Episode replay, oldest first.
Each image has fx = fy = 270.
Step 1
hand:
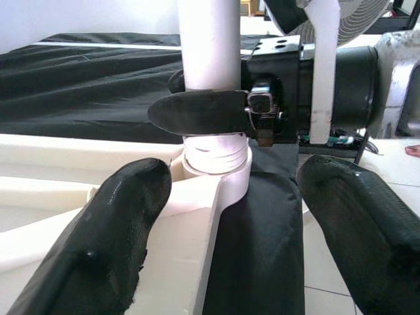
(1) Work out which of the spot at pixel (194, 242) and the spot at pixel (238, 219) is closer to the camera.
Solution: spot at pixel (194, 242)
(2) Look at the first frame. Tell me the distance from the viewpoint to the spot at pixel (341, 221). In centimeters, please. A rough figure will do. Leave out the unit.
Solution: 7
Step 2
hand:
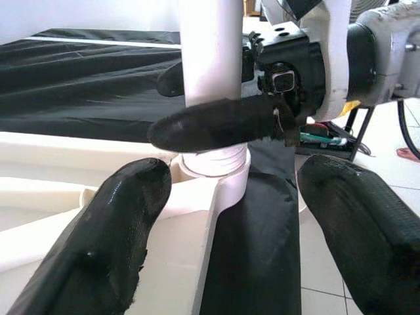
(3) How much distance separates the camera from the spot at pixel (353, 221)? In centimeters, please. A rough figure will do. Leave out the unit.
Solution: 7
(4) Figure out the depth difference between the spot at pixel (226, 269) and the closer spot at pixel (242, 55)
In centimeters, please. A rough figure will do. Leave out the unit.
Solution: 4
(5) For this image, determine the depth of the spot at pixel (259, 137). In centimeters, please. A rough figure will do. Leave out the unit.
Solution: 15
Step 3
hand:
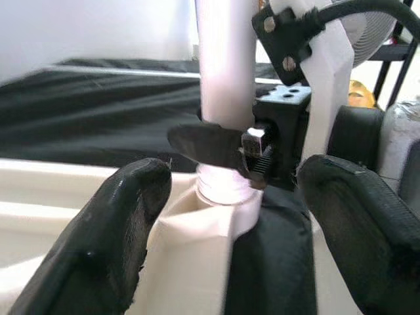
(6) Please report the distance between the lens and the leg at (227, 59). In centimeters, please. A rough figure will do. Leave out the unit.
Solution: 15
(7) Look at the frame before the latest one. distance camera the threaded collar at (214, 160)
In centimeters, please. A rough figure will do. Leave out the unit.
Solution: 19
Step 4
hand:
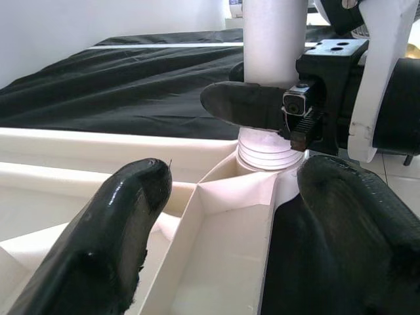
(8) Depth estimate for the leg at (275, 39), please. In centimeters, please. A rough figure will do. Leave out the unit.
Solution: 14
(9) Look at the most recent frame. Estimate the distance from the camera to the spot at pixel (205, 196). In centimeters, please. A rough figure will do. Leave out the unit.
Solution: 20
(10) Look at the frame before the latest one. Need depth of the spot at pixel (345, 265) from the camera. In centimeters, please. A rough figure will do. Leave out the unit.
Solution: 7
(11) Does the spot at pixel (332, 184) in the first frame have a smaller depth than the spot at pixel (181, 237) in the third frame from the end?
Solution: yes
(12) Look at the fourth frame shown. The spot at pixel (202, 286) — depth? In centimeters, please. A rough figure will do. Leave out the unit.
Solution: 17
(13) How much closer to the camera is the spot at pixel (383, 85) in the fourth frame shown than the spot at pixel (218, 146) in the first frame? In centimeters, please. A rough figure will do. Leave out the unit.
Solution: 7
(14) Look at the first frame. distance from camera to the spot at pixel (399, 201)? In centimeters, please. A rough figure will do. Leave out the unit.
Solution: 6
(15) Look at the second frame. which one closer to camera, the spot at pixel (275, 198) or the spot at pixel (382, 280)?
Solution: spot at pixel (382, 280)
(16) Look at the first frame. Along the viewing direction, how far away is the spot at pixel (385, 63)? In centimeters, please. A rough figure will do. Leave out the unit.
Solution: 12
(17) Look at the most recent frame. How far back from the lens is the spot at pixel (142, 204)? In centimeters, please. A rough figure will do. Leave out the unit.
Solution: 7
